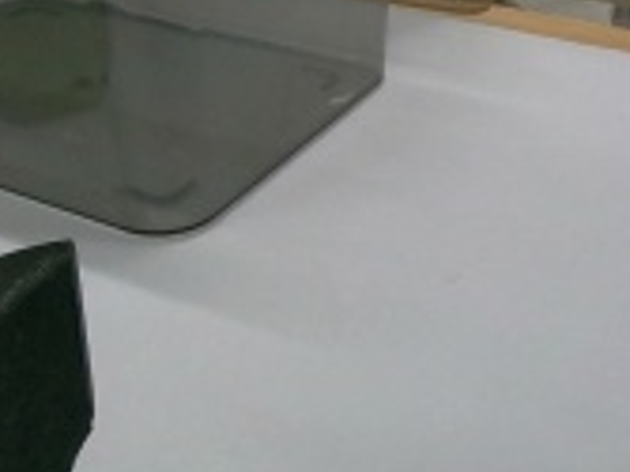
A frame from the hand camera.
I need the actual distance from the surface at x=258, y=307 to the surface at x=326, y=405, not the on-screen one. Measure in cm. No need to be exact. About 4 centimeters apart.
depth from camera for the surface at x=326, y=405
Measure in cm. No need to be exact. 20 centimeters from the camera.
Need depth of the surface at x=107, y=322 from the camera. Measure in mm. It's about 232 millimeters away.
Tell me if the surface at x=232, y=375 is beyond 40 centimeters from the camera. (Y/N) N.
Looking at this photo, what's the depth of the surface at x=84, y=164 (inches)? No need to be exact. It's 10 inches away.
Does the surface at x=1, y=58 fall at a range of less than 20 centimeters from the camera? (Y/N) N.
